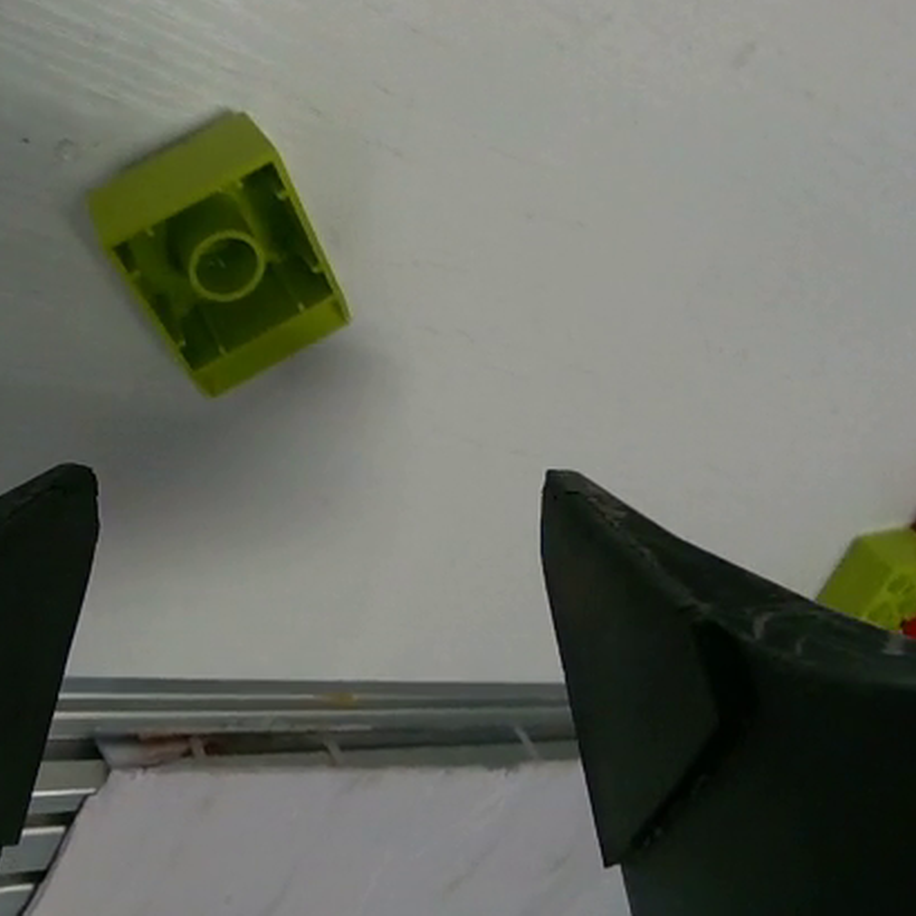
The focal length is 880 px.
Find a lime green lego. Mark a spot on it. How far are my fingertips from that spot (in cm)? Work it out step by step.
Where the fingertips would meet: pixel (313, 487), depth ≈ 14.9 cm
Lime green lego: pixel (206, 229), depth ≈ 14.3 cm
Ahead = object depth − fingertip depth = 14.3 − 14.9 = -0.6 cm
Right of the fingertips ≈ -1.7 cm
Down from the fingertips ≈ -4.3 cm
Distance = √(ahead² + right² + down²) = √((-0.6)² + (-1.7)² + (-4.3)²) = 4.7 cm
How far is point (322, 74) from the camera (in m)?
0.159
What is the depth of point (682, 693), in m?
0.084
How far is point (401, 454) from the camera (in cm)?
22.4
